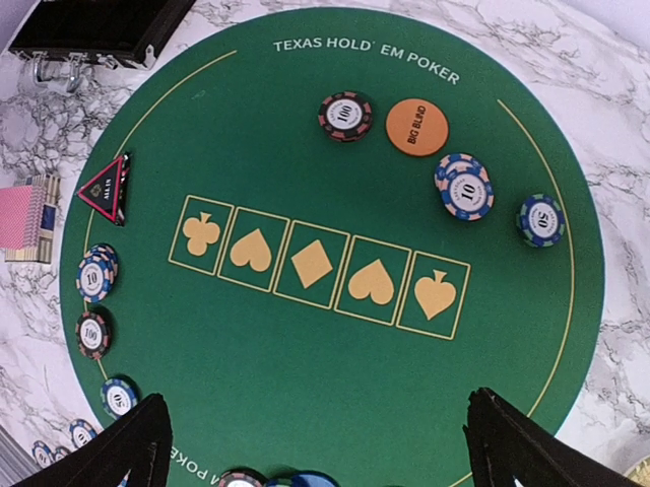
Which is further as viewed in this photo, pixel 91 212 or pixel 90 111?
pixel 90 111

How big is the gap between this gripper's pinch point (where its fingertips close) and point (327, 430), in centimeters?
16.2

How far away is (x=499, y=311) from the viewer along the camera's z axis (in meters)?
0.23

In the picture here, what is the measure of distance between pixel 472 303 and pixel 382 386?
87 millimetres

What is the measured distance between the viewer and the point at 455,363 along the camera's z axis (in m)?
0.23

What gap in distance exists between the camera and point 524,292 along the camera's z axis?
0.23 metres

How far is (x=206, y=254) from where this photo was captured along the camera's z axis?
260mm

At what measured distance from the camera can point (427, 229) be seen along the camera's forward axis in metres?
0.24

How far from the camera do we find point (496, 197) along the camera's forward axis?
24.1 cm

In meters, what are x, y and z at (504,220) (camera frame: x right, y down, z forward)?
(0.141, -0.015, 0.238)

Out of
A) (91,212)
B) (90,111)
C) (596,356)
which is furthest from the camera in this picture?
(90,111)

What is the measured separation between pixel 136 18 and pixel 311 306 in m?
0.35

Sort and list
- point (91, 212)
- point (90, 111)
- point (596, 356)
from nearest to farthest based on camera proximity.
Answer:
1. point (596, 356)
2. point (91, 212)
3. point (90, 111)

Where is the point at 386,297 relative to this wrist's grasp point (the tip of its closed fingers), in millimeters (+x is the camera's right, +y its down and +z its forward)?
(47, -12, 147)

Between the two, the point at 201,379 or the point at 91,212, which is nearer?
the point at 201,379

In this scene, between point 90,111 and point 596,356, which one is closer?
point 596,356

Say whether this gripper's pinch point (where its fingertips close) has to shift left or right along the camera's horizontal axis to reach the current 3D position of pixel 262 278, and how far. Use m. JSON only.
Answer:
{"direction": "left", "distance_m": 0.041}

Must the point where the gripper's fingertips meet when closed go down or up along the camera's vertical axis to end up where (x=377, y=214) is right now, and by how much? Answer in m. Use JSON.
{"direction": "up", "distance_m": 0.071}

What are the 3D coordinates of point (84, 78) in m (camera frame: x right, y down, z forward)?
(-0.267, -0.187, 0.312)

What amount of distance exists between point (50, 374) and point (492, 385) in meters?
0.40

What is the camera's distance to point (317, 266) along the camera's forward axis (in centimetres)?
24.9

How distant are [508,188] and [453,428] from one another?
186mm

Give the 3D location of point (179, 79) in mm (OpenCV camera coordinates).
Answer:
(-130, -152, 289)

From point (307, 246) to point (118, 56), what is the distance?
10.43 inches

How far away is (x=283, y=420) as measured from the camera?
23.5cm

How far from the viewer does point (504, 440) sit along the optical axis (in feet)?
0.23

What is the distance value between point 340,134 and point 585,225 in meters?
0.21
